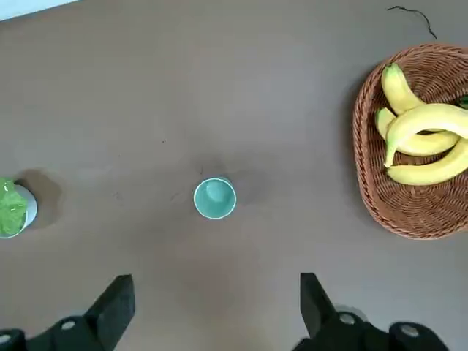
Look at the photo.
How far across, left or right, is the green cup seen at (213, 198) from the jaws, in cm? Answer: 3.7 cm to the left
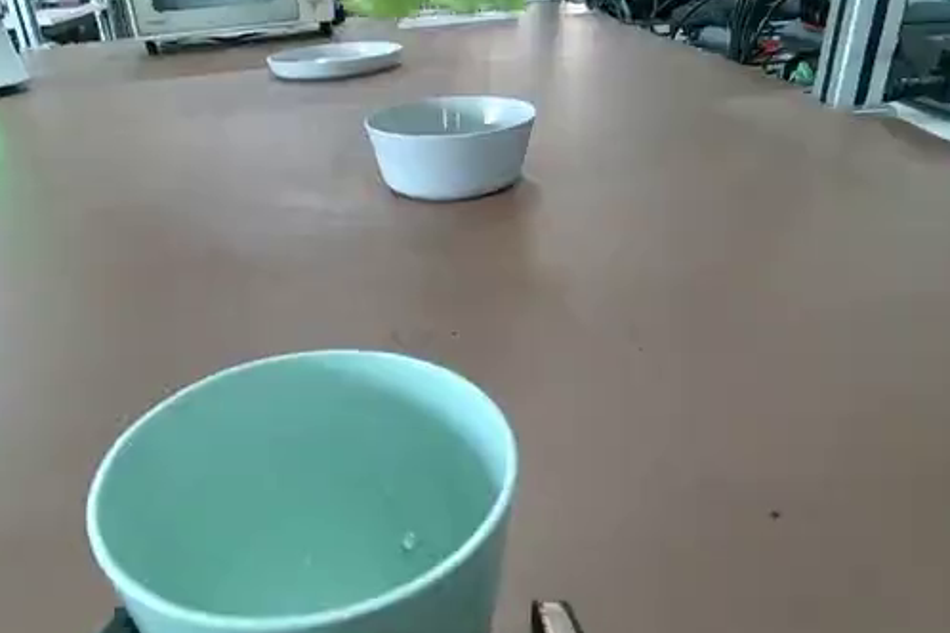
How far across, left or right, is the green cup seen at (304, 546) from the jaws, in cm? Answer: 1.1 cm to the left
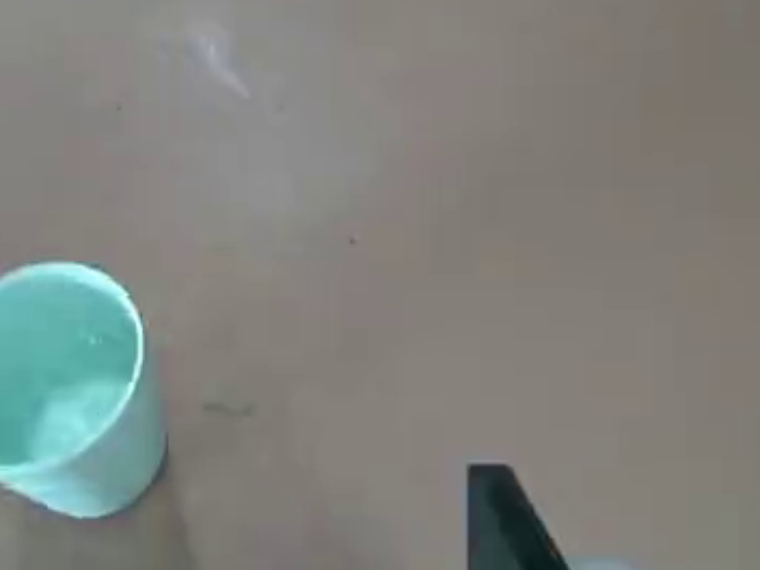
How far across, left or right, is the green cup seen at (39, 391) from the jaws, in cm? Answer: 8.9 cm to the left
